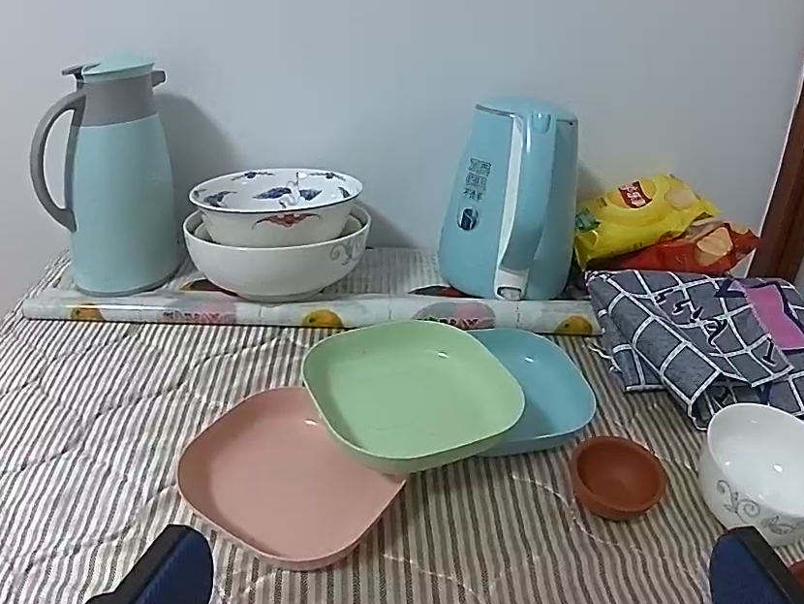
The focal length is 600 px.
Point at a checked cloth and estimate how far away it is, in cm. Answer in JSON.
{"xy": [721, 337], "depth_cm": 56.2}
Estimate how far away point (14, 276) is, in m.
0.655
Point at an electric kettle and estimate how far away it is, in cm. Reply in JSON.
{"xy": [512, 216], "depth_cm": 55.6}
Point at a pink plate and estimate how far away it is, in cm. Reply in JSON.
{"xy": [290, 478], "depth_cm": 39.8}
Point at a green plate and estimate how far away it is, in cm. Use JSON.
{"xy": [413, 396], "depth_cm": 44.2}
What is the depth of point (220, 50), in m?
0.568
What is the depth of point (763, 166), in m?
0.747
